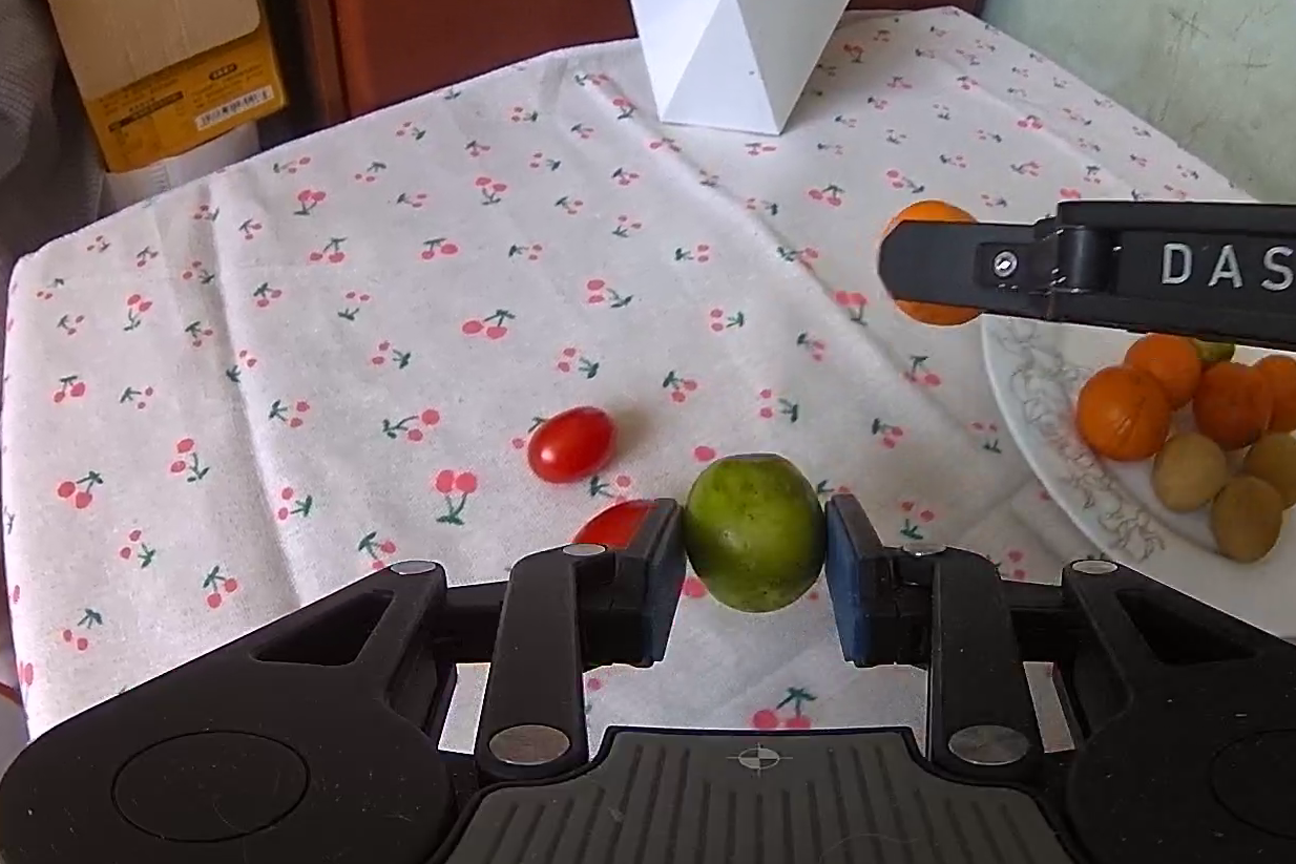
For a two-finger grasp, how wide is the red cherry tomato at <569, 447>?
1.8 centimeters.
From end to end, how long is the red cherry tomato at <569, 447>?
2.6 centimeters.
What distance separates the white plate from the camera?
20.7 centimeters.
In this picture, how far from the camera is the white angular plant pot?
31.6 centimeters.
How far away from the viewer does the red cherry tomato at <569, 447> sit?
20.7 centimeters.
